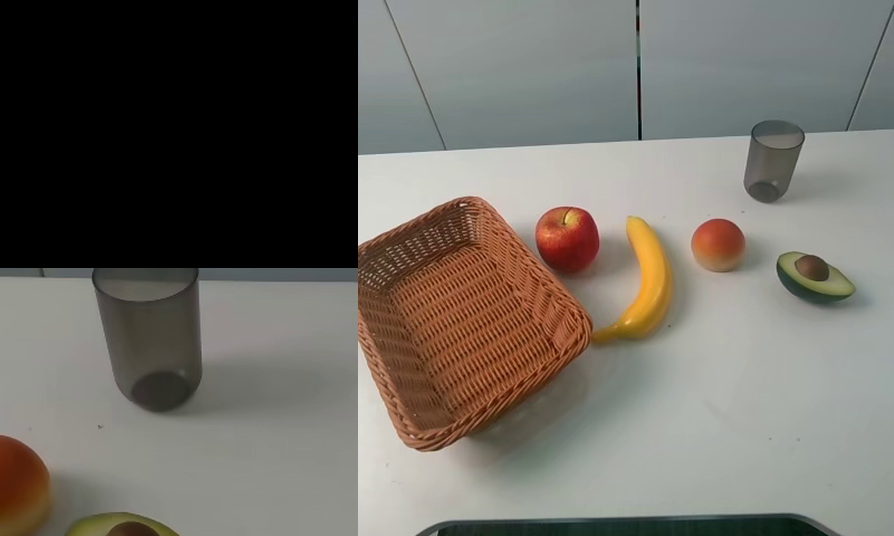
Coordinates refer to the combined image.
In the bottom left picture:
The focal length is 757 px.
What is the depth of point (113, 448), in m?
0.534
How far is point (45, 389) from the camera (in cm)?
58.2
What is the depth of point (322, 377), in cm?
57.9
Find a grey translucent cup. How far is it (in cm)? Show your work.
Location: (148, 326)
Opposite edges: (104, 330), (200, 326)
Apparent size = √((200 − 104)² + (330 − 326)²) = 96 px
Actual size ≈ 6.6 cm
Depth = focal length × actual size ÷ apparent size = 757 × 6.6 ÷ 96 = 52.0 cm
